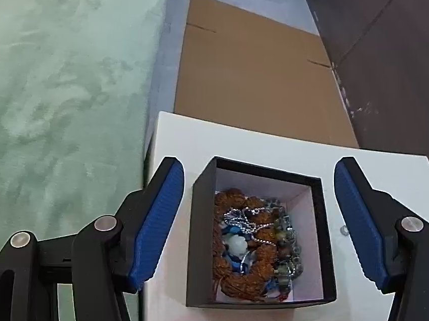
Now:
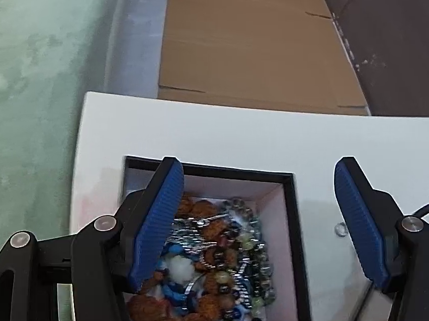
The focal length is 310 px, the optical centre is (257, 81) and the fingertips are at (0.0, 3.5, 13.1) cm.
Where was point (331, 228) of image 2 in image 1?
[338, 227]
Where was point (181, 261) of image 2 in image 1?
[238, 239]
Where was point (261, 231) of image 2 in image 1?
[291, 223]
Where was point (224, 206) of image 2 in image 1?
[266, 202]
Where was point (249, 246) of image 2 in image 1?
[284, 232]
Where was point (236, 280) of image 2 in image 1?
[276, 255]
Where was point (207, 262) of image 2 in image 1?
[259, 239]
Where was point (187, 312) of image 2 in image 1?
[246, 273]
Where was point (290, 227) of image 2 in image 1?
[317, 220]
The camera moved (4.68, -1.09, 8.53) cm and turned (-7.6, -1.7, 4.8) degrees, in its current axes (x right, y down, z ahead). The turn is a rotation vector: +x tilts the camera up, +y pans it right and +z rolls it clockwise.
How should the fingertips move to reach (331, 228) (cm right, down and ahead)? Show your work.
In image 1: (338, 227)
Lens distortion: too large to triangulate
Depth ≈ 23.0 cm
Right of the camera ≈ 6.1 cm
Down from the camera ≈ 12.0 cm
From the fingertips = (right, down, depth) - fingertips = (6.1, 12.0, 23.0) - (0.0, 3.5, 13.1) = (6.1, 8.5, 9.9) cm
Between the fingers? no
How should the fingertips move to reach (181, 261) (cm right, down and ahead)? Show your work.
In image 1: (238, 239)
Lens distortion: too large to triangulate
Depth ≈ 16.1 cm
Right of the camera ≈ -4.6 cm
Down from the camera ≈ 10.9 cm
From the fingertips = (right, down, depth) - fingertips = (-4.6, 10.9, 16.1) - (0.0, 3.5, 13.1) = (-4.6, 7.4, 3.0) cm
Between the fingers? no
